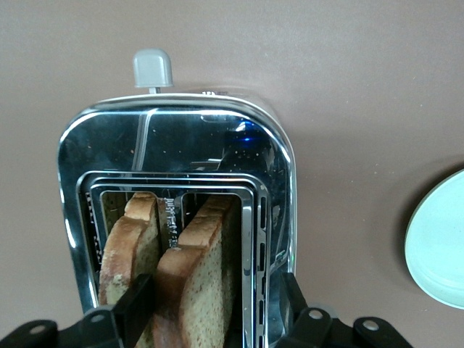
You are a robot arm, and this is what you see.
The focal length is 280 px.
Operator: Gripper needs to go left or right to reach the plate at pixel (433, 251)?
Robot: Right.
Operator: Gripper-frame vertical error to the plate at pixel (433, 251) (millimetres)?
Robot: 48 millimetres down.
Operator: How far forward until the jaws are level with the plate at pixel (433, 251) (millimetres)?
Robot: 183 millimetres.
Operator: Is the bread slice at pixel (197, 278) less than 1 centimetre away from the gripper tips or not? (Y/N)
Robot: N.
